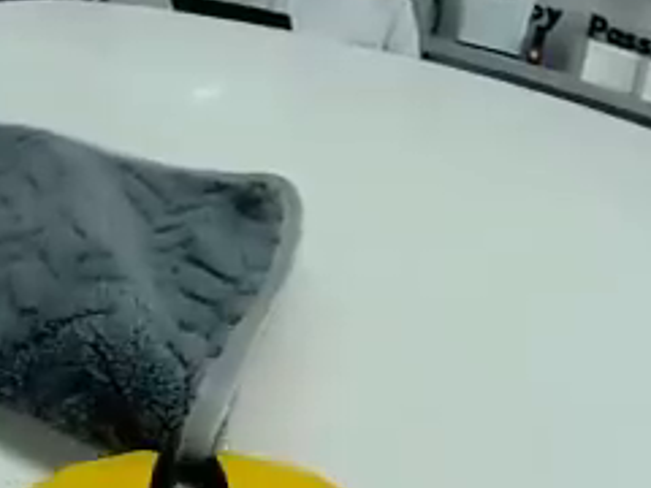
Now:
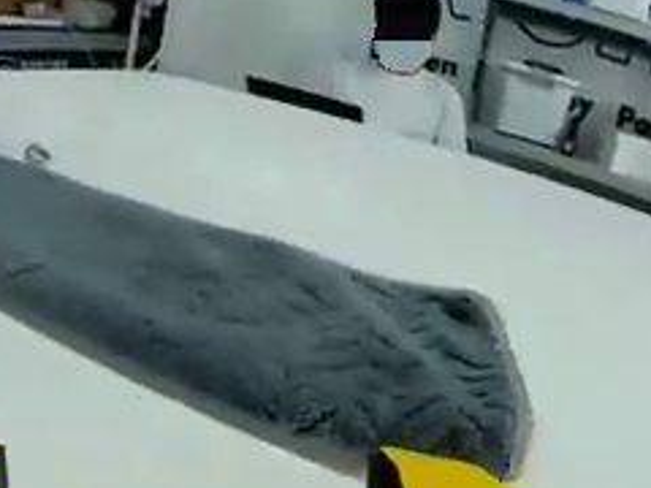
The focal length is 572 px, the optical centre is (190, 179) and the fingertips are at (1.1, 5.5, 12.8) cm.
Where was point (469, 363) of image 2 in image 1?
[215, 273]
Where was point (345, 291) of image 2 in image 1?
[82, 178]
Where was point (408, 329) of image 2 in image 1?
[154, 227]
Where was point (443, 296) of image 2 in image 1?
[232, 184]
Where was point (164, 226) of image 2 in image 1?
out of view
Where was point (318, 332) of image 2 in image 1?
[4, 224]
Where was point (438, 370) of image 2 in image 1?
[139, 271]
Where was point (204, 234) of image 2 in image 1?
out of view
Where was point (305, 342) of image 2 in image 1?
out of view
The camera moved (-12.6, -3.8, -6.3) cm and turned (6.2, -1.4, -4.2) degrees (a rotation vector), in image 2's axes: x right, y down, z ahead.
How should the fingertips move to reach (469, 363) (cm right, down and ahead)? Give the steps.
Match in image 1: (215, 273)
Lens distortion: too large to triangulate
Depth by eye: about 23.2 cm
Right of the camera: about 12.9 cm
Down from the camera: about 8.5 cm
From the fingertips = (right, down, depth) - fingertips = (12.9, 8.5, 23.2) - (1.1, 5.5, 12.8) = (11.8, 3.0, 10.4) cm
Between the fingers? no
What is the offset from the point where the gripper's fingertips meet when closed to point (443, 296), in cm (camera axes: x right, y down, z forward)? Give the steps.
Match in image 1: (232, 184)
Lens distortion: too large to triangulate
Depth by eye: about 29.8 cm
Right of the camera: about 14.4 cm
Down from the camera: about 6.7 cm
From the fingertips = (right, down, depth) - fingertips = (14.4, 6.7, 29.8) - (1.1, 5.5, 12.8) = (13.3, 1.2, 17.0) cm
Between the fingers? no
